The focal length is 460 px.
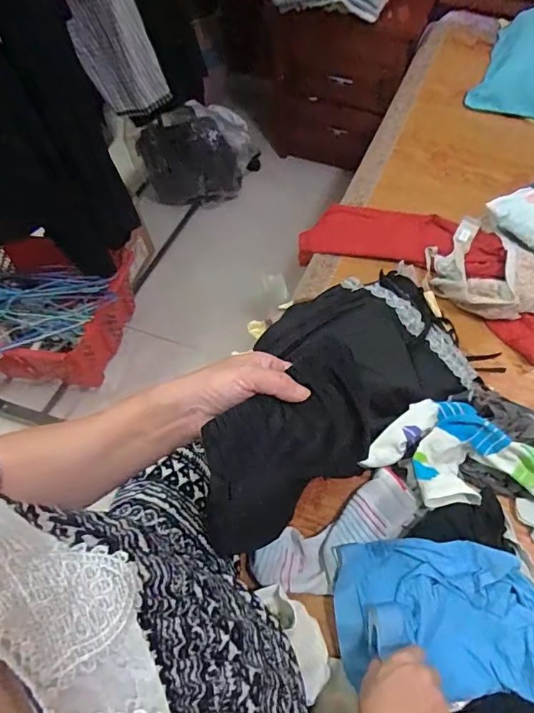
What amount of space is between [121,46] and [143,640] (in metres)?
1.12

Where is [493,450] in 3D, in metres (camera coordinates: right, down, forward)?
(0.324, 0.135, 0.595)

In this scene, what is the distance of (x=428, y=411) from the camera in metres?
0.64

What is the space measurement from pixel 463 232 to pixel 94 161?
807mm

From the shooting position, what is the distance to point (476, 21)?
4.407 feet

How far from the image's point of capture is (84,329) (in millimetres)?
1158

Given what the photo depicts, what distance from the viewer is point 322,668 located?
0.50m

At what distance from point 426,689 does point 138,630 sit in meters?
0.33

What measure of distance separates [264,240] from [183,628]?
1939mm

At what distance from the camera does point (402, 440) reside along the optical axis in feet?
2.05

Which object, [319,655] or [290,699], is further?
[319,655]

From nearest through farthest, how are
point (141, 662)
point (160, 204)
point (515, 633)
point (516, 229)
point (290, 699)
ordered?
point (141, 662)
point (290, 699)
point (515, 633)
point (516, 229)
point (160, 204)

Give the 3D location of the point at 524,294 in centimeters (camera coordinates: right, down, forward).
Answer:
(47.0, -10.9, 78.0)

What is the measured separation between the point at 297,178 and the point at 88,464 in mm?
1661

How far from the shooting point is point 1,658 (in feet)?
0.63

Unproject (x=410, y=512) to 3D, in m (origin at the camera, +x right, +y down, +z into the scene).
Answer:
(0.203, 0.220, 0.595)

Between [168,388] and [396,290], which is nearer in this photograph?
[168,388]

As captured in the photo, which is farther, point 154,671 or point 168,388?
point 168,388

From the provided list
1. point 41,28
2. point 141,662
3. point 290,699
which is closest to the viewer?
point 141,662

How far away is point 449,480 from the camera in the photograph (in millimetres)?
577

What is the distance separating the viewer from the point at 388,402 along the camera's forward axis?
64.1cm

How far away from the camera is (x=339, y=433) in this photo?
481mm

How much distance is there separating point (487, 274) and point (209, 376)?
65.8 cm
